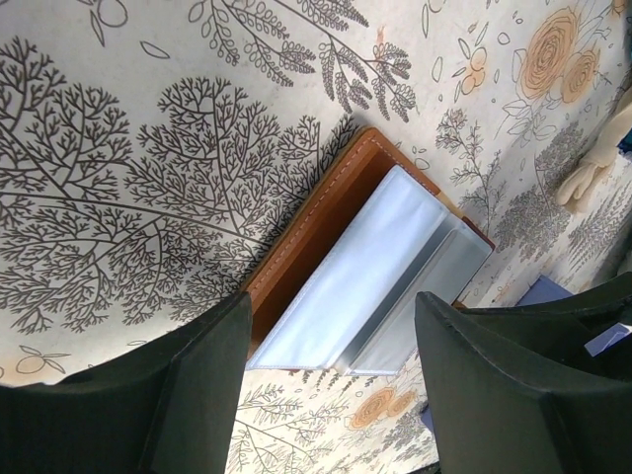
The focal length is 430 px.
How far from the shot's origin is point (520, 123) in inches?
8.04

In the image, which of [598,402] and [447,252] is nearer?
[598,402]

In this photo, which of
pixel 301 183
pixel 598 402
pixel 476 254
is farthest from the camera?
pixel 476 254

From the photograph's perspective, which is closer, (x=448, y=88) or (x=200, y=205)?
(x=200, y=205)

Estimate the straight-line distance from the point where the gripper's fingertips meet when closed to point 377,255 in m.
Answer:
0.029

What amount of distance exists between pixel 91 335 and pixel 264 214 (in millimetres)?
63

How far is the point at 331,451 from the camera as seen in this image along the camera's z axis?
0.292 metres

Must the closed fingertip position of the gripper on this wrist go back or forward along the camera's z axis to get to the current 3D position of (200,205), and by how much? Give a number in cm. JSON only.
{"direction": "back", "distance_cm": 2.2}

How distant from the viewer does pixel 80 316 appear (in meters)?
0.124

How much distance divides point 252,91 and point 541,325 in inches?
8.29

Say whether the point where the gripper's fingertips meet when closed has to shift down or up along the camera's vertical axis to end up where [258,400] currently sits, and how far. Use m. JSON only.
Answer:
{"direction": "down", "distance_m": 0.057}

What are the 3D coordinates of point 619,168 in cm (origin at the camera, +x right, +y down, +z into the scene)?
(24.6, -5.6, 32.7)

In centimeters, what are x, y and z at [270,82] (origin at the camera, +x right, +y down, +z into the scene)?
(-1.2, -4.2, 11.8)

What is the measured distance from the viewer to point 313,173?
145mm

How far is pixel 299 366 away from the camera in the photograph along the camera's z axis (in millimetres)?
182

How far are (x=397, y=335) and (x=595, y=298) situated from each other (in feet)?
0.407

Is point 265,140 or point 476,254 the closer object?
point 265,140

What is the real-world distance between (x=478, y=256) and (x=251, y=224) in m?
0.137

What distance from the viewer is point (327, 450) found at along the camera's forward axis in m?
0.288

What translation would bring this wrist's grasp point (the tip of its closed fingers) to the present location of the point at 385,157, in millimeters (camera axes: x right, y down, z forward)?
(18, -49, 1)

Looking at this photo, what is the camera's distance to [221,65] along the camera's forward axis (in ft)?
0.355

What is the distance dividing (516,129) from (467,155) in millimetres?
36

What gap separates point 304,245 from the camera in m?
0.153

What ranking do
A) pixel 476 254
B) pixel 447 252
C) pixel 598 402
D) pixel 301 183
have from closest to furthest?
pixel 598 402 < pixel 301 183 < pixel 447 252 < pixel 476 254

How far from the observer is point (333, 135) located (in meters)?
0.141

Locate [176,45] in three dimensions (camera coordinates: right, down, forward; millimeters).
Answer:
(-32, -44, 100)

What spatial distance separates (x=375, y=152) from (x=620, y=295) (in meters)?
0.185
